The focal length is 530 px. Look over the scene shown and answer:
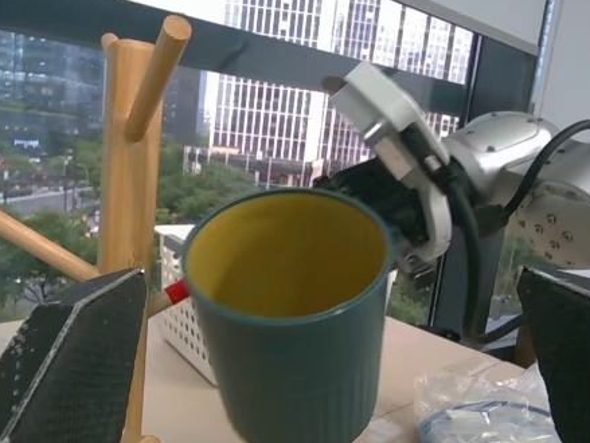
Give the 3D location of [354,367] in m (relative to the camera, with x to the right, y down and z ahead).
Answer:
(0.023, 0.058, 0.206)

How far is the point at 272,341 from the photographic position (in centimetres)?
18.5

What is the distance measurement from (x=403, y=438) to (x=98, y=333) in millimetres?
484

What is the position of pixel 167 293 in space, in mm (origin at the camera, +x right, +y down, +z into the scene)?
(-59, 33, 241)

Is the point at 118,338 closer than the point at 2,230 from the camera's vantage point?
Yes

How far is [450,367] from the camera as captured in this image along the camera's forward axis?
2.230 ft

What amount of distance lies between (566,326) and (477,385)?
55.1 centimetres

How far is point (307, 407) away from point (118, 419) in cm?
13.7

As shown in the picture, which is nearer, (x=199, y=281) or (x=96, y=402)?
(x=96, y=402)

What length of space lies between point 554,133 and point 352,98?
0.126 metres

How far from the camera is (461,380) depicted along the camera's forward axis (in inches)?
23.70

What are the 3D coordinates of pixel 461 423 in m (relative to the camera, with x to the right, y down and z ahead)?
(0.159, 0.193, 0.495)

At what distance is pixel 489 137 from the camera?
0.291 meters

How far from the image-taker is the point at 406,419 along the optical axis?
1.752 ft

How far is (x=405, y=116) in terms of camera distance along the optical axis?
24.5cm

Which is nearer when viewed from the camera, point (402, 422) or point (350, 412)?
point (350, 412)

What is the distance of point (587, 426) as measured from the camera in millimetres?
74

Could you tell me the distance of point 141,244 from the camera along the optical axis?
0.228 m

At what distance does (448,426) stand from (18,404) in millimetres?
497

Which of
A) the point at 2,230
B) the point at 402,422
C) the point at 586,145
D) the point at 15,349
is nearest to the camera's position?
the point at 15,349

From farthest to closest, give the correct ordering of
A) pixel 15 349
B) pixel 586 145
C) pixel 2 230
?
pixel 586 145 → pixel 2 230 → pixel 15 349

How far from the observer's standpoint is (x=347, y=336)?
0.193 meters

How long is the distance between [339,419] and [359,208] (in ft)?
0.292
